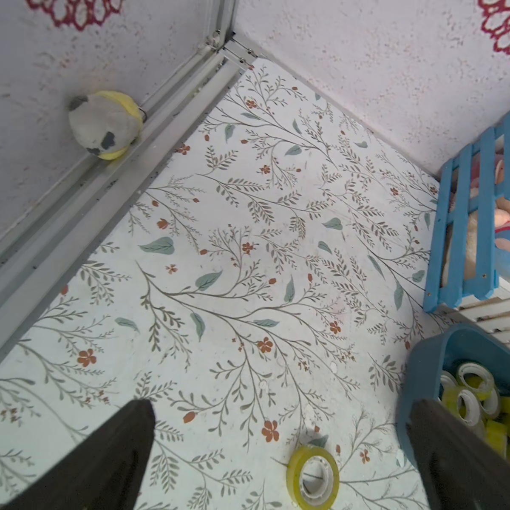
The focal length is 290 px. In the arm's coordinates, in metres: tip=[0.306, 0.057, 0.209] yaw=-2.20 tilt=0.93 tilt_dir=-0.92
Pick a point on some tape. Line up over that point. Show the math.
Tape: pixel (313, 479)
Where the gripper would land: (213, 395)
Error right in the picture: about 0.102 m
Error up in the picture: about -0.070 m
Picture right, in the arm's axes = (cos(yaw), sin(yaw)) = (cos(-2.20), sin(-2.20)) = (-0.589, -0.808)
Picture up, in the arm's axes = (-sin(yaw), cos(yaw)) = (0.808, -0.589)
Move = error right * picture right + error up * picture up = 0.102 * (-0.589, -0.808) + (-0.070) * (0.808, -0.589) = (-0.117, -0.041) m
Target = tip + move = (0.306, 0.057) + (-0.117, -0.041) = (0.189, 0.016) m
Length of the move = sqrt((-0.117)^2 + (-0.041)^2) = 0.124 m
Lined up to begin with (within 0.02 m)? 0.124 >= 0.02, so no
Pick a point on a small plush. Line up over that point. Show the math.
Small plush: pixel (106, 117)
Where the gripper would land: (213, 395)
Error right in the picture: about -0.137 m
Error up in the picture: about 0.250 m
Picture right, in the arm's axes = (cos(yaw), sin(yaw)) = (cos(-2.20), sin(-2.20)) = (-0.589, -0.808)
Picture up, in the arm's axes = (-sin(yaw), cos(yaw)) = (0.808, -0.589)
Move = error right * picture right + error up * picture up = -0.137 * (-0.589, -0.808) + 0.250 * (0.808, -0.589) = (0.283, -0.037) m
Target = tip + move = (0.306, 0.057) + (0.283, -0.037) = (0.589, 0.020) m
Length of the move = sqrt(0.283^2 + (-0.037)^2) = 0.285 m
Lined up to begin with (within 0.02 m)? 0.285 >= 0.02, so no
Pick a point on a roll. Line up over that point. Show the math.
Roll: pixel (480, 383)
Where the gripper would land: (213, 395)
Error right in the picture: about 0.336 m
Error up in the picture: about 0.009 m
Picture right, in the arm's axes = (cos(yaw), sin(yaw)) = (cos(-2.20), sin(-2.20)) = (-0.589, -0.808)
Picture up, in the arm's axes = (-sin(yaw), cos(yaw)) = (0.808, -0.589)
Move = error right * picture right + error up * picture up = 0.336 * (-0.589, -0.808) + 0.009 * (0.808, -0.589) = (-0.191, -0.277) m
Target = tip + move = (0.306, 0.057) + (-0.191, -0.277) = (0.115, -0.220) m
Length of the move = sqrt((-0.191)^2 + (-0.277)^2) = 0.336 m
Lined up to begin with (within 0.02 m)? 0.336 >= 0.02, so no
